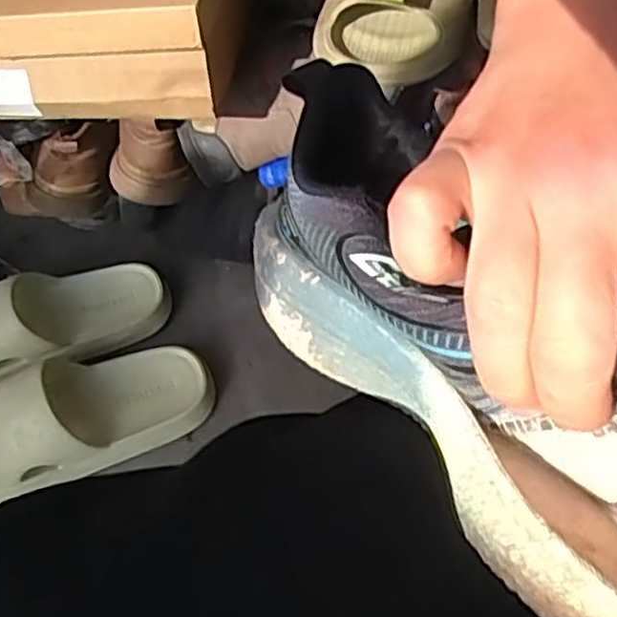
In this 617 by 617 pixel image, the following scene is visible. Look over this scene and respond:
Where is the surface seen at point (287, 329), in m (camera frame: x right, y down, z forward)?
(-0.009, 0.007, 0.306)

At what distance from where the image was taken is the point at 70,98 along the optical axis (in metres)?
0.53

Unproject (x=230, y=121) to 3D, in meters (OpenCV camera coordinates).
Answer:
(-0.068, -0.163, 0.618)

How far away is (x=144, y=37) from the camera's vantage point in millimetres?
488

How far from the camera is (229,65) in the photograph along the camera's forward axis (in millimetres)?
584

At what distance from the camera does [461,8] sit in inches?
22.26

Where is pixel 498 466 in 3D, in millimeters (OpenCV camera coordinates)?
(53, 43, 225)

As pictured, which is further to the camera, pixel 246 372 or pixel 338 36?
pixel 246 372

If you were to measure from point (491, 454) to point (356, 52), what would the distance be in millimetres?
423

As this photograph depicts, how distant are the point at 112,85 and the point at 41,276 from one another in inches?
10.20

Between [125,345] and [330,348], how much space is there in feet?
1.51

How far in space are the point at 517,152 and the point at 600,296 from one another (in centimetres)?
4.4

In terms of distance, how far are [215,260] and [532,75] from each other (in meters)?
0.58

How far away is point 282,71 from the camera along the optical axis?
0.63m

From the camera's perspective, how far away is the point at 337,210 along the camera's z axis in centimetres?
25.6

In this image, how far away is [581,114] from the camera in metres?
0.20

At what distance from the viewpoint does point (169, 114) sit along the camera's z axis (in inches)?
21.60

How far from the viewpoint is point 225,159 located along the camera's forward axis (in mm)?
634

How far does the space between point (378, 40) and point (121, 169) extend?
26.4cm
